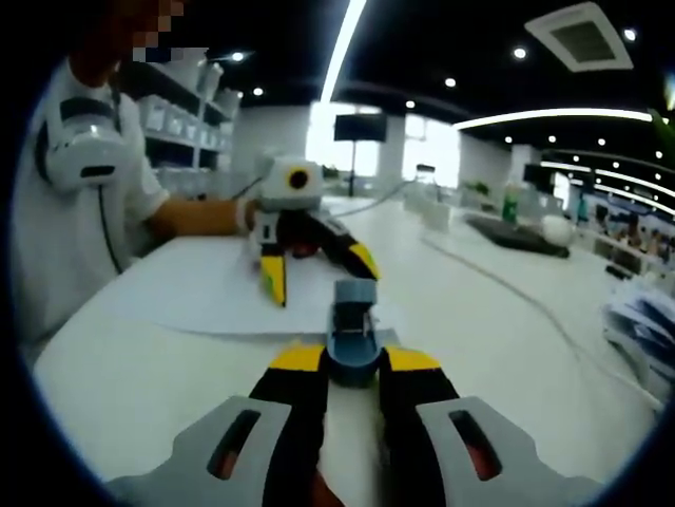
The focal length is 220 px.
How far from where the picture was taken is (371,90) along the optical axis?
343.0 cm

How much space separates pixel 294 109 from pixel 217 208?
462.8 cm

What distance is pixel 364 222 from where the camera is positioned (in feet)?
1.806

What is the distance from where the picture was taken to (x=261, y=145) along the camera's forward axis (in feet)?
13.201

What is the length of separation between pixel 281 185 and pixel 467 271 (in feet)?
0.837

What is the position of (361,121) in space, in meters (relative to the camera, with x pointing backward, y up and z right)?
(-2.077, 1.288, 0.114)

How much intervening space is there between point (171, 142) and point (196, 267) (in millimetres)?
2057

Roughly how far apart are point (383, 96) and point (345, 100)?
83.4 centimetres

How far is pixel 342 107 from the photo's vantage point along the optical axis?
13.300 ft

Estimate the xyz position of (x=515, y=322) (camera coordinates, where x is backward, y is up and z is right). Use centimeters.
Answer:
(-15.6, -7.0, 15.1)

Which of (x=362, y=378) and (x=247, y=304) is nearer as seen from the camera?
(x=362, y=378)

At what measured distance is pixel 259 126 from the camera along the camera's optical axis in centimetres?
391.9

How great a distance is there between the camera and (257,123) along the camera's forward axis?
3891mm

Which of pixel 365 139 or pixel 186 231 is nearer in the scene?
pixel 186 231

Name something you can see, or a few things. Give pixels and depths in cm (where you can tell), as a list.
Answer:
- paper (211, 296): 17.5 cm
- table (127, 391)

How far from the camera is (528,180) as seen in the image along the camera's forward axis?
110.02 inches

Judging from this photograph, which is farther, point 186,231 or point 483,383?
point 186,231

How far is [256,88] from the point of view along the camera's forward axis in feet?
10.258
